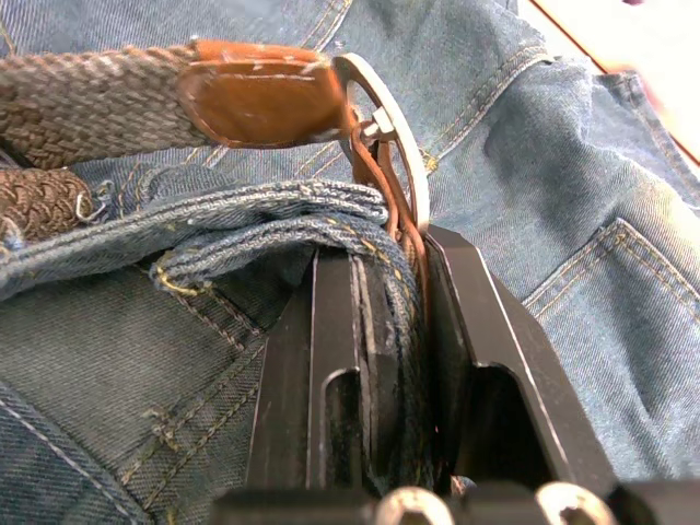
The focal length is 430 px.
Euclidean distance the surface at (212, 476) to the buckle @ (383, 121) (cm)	8.1
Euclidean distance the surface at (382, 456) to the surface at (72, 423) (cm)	6.3
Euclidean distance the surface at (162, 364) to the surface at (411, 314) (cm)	5.8
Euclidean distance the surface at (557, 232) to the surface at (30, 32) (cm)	20.9
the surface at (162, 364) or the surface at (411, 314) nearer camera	surface at (411, 314)
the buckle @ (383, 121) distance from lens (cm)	8.6
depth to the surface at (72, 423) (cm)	8.4
